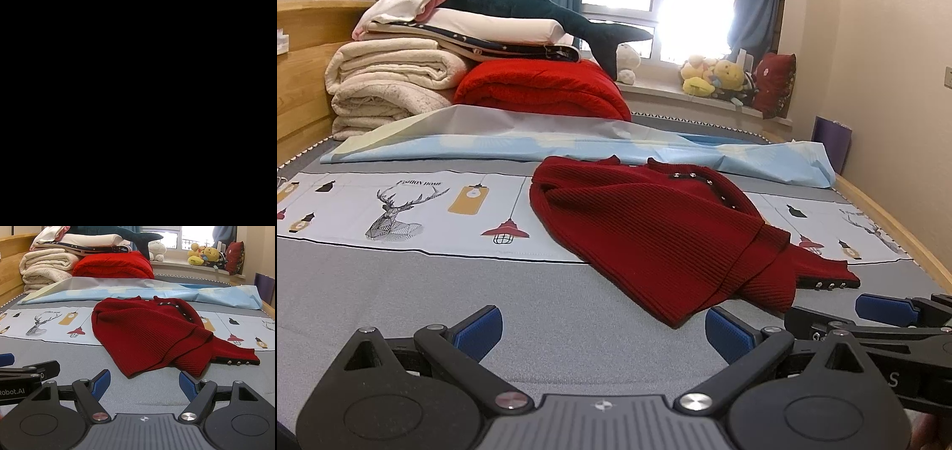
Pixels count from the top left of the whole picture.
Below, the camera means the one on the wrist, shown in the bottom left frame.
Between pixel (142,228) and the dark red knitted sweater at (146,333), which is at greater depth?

pixel (142,228)

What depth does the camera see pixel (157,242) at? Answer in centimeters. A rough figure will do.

132 centimeters

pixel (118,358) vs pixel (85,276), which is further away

pixel (85,276)

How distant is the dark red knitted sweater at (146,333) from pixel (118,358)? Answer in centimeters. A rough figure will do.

12 centimeters

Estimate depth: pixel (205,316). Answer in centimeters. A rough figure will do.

67 centimeters

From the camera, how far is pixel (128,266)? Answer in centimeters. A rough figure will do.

90 centimeters

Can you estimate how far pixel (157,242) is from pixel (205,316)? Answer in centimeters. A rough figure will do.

110 centimeters

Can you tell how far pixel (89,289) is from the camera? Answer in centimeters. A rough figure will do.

95 centimeters

